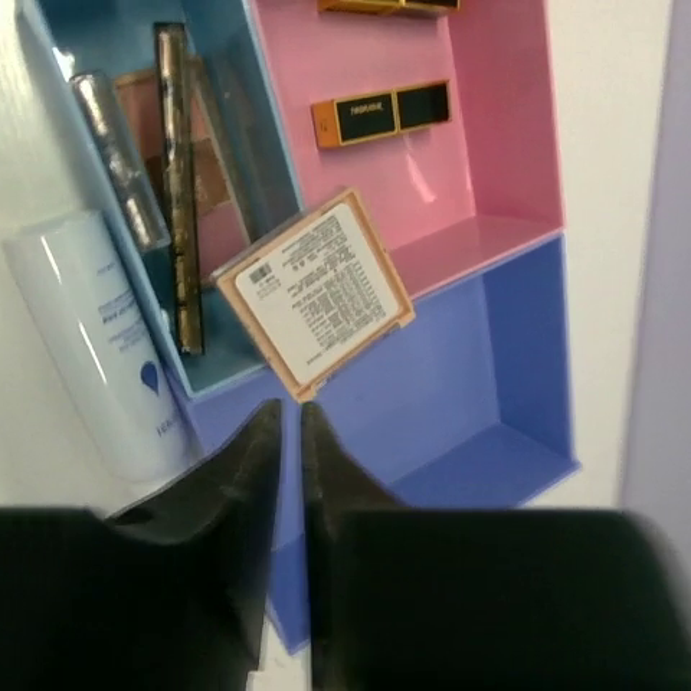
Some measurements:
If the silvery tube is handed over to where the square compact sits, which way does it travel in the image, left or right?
right
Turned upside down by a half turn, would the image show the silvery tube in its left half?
no
